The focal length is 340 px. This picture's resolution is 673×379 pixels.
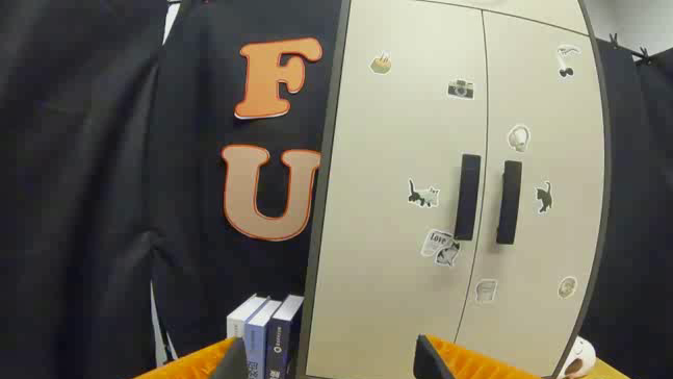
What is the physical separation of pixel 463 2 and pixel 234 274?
41.85 inches

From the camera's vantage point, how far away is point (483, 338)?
496mm

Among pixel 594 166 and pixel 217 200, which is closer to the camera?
pixel 594 166

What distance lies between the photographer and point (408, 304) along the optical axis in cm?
51.8

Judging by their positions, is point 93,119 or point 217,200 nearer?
point 93,119

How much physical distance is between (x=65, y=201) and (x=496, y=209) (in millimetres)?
967

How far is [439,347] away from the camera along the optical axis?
0.131 metres

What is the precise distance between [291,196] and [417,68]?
0.594 meters

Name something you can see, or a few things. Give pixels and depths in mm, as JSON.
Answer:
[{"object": "shut shoe cabinet", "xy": [458, 112], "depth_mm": 519}]

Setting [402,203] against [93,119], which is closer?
[402,203]

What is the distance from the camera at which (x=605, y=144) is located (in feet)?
1.550

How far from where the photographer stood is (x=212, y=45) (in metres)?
0.993

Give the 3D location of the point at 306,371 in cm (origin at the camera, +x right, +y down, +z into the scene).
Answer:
(-5.4, 38.4, 53.3)

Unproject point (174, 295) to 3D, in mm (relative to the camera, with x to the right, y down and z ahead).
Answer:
(-576, 432, 1034)

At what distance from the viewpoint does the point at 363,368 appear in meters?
0.523

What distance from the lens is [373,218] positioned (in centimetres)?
52.7

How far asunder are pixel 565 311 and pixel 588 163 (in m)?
0.312

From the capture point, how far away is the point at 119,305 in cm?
87.2
